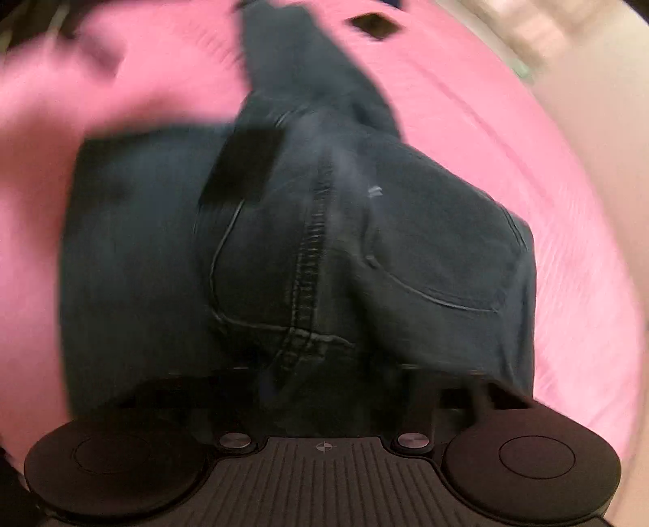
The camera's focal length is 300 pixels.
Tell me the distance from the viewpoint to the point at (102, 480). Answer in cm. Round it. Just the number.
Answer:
3
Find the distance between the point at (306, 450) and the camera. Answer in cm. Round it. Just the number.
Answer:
5
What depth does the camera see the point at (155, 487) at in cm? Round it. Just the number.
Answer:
4
